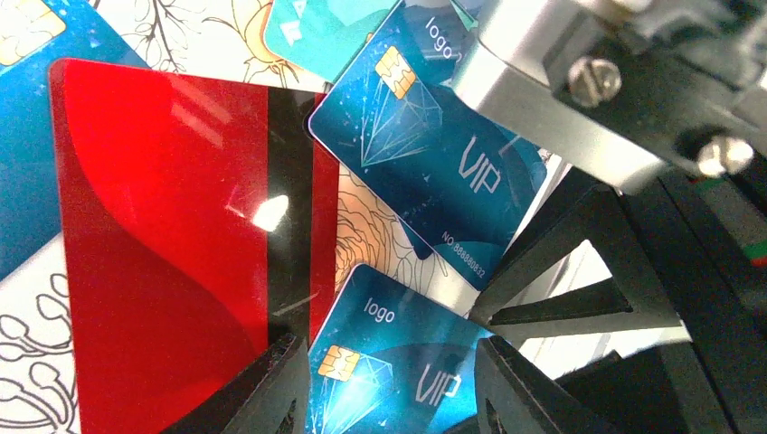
[request] If some code reports x(the red card @ [198, 176]) < x(the blue card @ [451, 169]) for this photo, which way across the image, right or left, does its x-axis run? Answer in JSON.
[reply] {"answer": "right"}
[request] Which appears later when sweeping across the photo from left to right, the red card @ [198, 176] or the blue card @ [451, 169]? Answer in JSON.
[reply] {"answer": "the blue card"}
